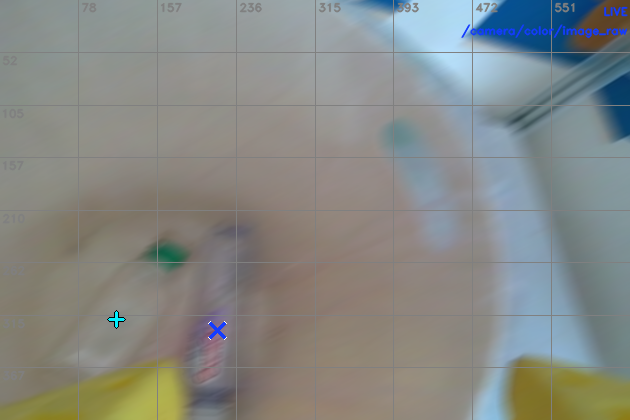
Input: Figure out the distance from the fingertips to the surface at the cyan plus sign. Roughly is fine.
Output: 34 centimetres
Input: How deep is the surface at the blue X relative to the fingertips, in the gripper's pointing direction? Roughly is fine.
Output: 24 centimetres
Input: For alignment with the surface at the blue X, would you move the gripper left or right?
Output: left
